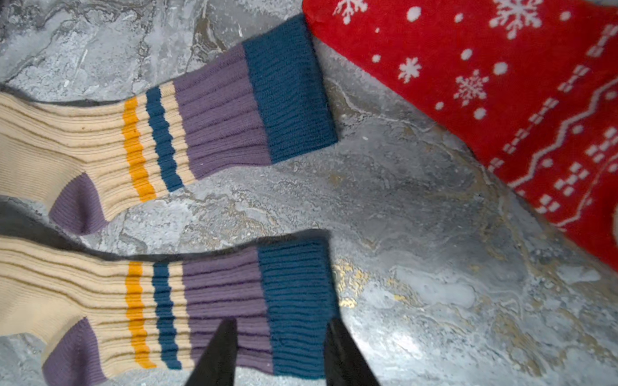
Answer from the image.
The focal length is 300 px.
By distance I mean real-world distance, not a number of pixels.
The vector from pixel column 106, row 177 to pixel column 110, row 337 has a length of 0.106 m.
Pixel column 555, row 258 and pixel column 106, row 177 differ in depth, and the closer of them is pixel column 555, row 258.
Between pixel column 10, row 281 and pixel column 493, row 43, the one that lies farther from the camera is pixel column 10, row 281.
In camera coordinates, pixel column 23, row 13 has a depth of 0.219 m.
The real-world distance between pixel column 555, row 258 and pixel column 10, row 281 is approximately 0.353 m.
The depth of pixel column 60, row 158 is 0.214 m.
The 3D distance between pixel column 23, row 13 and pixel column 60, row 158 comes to 0.123 m.
